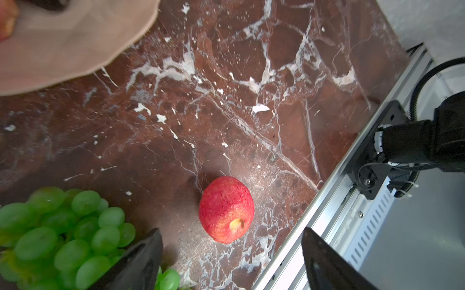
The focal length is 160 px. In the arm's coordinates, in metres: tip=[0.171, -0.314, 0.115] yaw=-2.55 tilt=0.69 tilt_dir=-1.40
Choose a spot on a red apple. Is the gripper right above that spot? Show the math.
Red apple: pixel (226, 210)
Where the gripper would land: (209, 214)
Error right in the image ≈ 0.015 m
Error up in the image ≈ 0.002 m
Image right, in the arm's axes = (cos(yaw), sin(yaw)) = (cos(-2.55), sin(-2.55)) = (-0.830, -0.558)
Image up, in the arm's axes = (-sin(yaw), cos(yaw)) = (0.558, -0.830)
Move = error right · image right + error up · image up = 0.015 · (-0.830, -0.558) + 0.002 · (0.558, -0.830) = (-0.011, -0.010) m
Target = tip + move = (0.171, -0.314) + (-0.011, -0.010) = (0.160, -0.324) m
Length of the move = √((-0.011)² + (-0.010)²) = 0.015 m
Lined up (within 0.02 m)? 0.015 < 0.02, so yes
